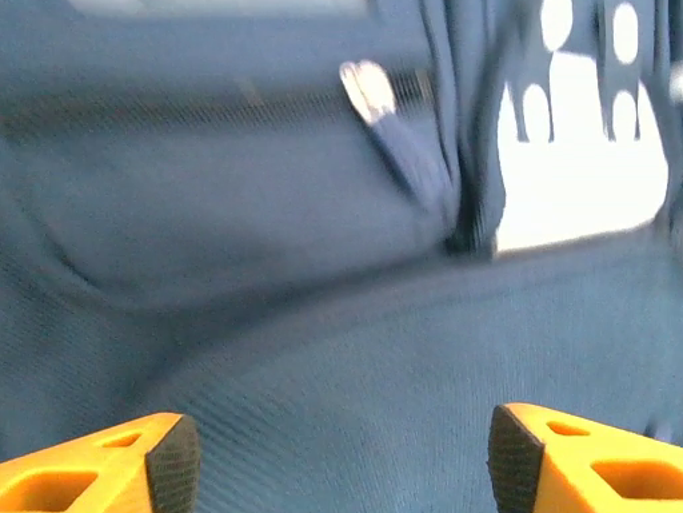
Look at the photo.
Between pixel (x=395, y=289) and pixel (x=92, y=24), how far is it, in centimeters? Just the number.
9.3
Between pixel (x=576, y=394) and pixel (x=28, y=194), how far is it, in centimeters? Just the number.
17.0
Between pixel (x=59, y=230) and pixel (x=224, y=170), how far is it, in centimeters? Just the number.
3.6
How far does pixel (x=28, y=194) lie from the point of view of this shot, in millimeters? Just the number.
99
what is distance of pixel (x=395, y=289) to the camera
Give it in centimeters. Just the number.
13.7
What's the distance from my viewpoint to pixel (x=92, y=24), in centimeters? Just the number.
10.7
